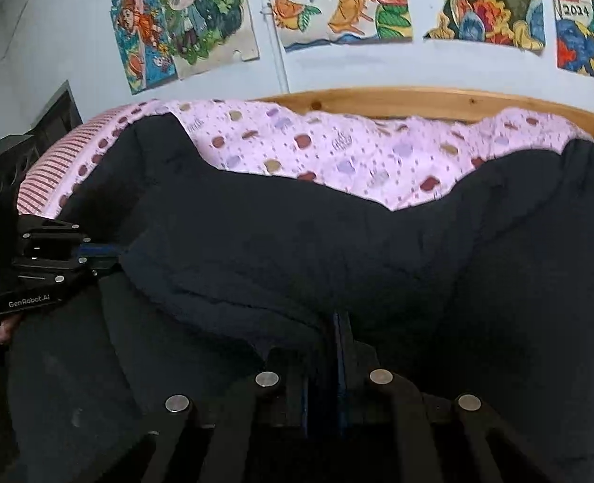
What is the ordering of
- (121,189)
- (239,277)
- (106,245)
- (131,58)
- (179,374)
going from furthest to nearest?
(131,58)
(121,189)
(106,245)
(239,277)
(179,374)

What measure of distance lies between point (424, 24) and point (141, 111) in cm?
48.7

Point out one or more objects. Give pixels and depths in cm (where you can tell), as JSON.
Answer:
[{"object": "coat", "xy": [504, 259]}, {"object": "bedding", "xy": [339, 150], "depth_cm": 29.1}]

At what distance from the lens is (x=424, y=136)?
265 millimetres

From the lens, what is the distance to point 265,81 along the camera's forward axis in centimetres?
56.8

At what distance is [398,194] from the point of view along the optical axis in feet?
0.745

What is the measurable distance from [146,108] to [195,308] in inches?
15.06

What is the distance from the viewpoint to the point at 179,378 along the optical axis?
114mm

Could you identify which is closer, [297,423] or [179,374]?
[297,423]

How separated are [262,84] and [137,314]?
0.576m

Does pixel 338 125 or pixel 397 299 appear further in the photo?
pixel 338 125

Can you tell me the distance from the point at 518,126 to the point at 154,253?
0.374m

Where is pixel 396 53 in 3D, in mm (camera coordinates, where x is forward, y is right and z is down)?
(425, 172, -340)

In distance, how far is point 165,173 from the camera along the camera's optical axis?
0.252m

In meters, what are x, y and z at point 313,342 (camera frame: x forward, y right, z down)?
(0.113, 0.006, 0.041)

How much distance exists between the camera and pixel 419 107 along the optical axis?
1.372ft

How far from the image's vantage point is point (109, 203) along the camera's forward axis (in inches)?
9.55

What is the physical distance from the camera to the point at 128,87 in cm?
72.4
